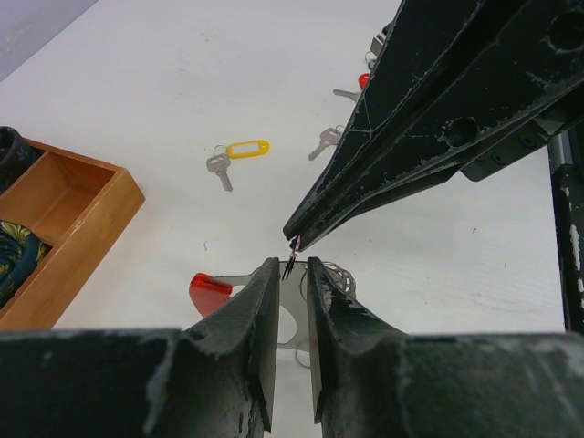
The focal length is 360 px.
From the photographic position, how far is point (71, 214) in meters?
0.354

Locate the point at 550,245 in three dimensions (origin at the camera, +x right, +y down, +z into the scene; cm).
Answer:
(22.6, 2.5, 31.4)

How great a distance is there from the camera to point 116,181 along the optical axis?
0.317 meters

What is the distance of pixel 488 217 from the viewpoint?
33.3 centimetres

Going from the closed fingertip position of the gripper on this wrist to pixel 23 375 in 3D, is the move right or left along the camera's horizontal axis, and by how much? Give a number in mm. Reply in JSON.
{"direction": "left", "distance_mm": 22}

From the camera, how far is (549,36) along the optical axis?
0.075m

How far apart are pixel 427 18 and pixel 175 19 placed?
1.930 ft

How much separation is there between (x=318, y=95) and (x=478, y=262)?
0.268 metres

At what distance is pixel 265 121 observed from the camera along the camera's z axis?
0.419 meters

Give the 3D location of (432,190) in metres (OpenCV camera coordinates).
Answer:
(0.135, -0.028, 0.354)

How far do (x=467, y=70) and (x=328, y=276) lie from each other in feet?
0.234

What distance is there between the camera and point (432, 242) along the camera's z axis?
1.054 feet

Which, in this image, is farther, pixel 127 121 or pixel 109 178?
pixel 127 121

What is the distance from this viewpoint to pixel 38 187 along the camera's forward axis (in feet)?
1.119

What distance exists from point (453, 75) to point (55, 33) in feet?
2.323

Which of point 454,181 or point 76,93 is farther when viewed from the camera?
point 76,93

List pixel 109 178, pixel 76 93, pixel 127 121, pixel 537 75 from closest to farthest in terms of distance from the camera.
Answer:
pixel 537 75 → pixel 109 178 → pixel 127 121 → pixel 76 93

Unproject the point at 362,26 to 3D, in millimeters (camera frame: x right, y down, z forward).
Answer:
(97, -286, 526)

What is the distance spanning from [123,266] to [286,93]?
277 mm

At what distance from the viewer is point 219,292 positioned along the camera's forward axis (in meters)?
0.170

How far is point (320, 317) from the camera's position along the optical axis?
0.087m

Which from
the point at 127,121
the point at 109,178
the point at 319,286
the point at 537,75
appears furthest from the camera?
the point at 127,121

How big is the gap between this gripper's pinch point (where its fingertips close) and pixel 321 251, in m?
0.174

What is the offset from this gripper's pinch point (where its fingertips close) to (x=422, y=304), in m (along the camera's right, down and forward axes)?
(0.104, 0.051, 0.141)

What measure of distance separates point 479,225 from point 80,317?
0.361 m

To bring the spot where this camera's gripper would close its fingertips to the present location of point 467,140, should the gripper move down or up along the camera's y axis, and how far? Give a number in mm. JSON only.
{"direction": "up", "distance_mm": 41}

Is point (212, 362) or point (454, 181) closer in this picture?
point (212, 362)
